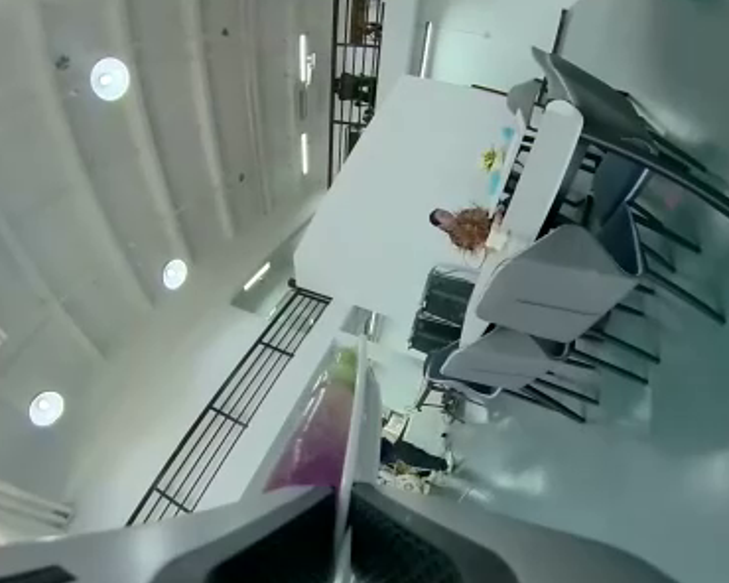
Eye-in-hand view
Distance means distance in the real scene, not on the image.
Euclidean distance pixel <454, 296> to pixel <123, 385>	6.0 m
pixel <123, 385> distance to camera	4.4 m
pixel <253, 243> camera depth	7.5 m
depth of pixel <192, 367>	4.9 m
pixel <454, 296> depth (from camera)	4.3 m
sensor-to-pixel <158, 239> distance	5.4 m
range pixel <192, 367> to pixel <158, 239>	2.8 m
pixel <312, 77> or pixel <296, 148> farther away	Pixel <296, 148>
